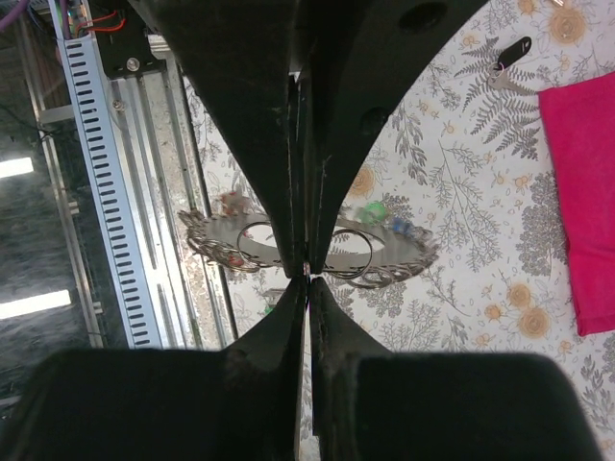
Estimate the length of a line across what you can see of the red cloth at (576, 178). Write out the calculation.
Physical span ≈ 30.1 cm
Edge pixels: (576, 83), (576, 327)
Apparent span = 327 − 83 = 244 px
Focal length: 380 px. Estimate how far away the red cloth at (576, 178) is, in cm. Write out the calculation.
Distance from the camera = focal length × physical span ÷ apparent span = 380 × 30.1 ÷ 244 = 46.9 cm
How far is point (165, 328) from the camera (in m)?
0.461
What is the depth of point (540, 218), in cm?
46.3
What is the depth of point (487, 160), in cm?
45.7
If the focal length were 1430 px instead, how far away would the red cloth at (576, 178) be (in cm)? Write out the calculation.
Distance from the camera = focal length × physical span ÷ apparent span = 1430 × 30.1 ÷ 244 = 176.4 cm
